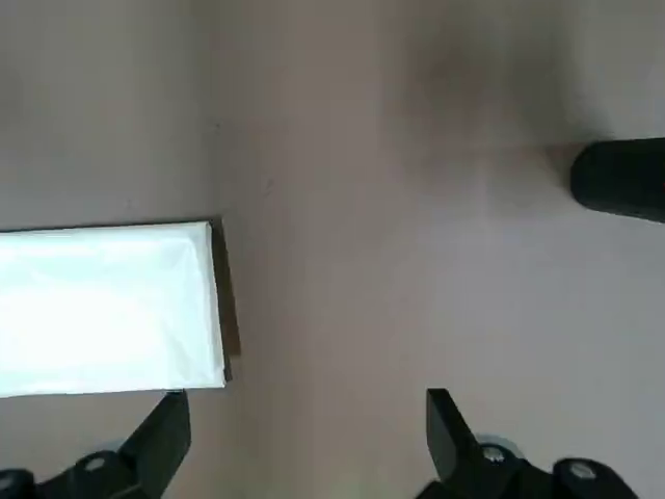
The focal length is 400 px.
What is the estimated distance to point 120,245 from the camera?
541mm

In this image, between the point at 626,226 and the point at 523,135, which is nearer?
the point at 523,135

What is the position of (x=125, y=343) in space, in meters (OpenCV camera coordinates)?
(-0.301, 0.133, 0.578)

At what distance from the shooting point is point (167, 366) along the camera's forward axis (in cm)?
58.5

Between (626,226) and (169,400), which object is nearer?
(169,400)

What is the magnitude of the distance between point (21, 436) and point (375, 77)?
28.97 inches

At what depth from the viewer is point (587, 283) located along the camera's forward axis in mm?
595

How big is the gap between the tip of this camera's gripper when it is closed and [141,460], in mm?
65

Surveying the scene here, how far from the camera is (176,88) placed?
0.507 metres

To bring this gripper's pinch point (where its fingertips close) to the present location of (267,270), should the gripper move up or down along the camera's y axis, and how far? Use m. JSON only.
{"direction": "up", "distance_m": 0.027}

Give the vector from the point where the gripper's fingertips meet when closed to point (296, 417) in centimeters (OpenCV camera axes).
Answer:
(-4.9, 20.3, 46.7)

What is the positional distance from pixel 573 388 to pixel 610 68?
0.472 m

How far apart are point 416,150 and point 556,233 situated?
239 mm

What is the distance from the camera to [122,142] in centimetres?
51.9

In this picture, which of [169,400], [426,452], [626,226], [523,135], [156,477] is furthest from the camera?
[426,452]

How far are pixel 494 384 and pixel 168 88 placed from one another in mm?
629

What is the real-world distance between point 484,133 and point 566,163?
0.414 feet

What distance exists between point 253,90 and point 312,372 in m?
0.406

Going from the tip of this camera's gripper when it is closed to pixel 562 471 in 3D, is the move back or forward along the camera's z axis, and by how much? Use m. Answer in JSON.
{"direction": "back", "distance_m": 0.067}

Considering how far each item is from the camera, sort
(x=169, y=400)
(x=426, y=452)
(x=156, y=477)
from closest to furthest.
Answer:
(x=156, y=477), (x=169, y=400), (x=426, y=452)

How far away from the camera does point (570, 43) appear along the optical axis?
0.517 meters

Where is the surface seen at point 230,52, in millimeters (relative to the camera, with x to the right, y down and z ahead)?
(-130, -249, 500)

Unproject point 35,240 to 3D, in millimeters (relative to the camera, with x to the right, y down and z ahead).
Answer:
(-402, -14, 537)

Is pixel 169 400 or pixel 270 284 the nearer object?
pixel 169 400

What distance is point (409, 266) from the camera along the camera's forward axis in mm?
576

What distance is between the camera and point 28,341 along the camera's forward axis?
570 millimetres

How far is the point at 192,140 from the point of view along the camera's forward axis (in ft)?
1.714
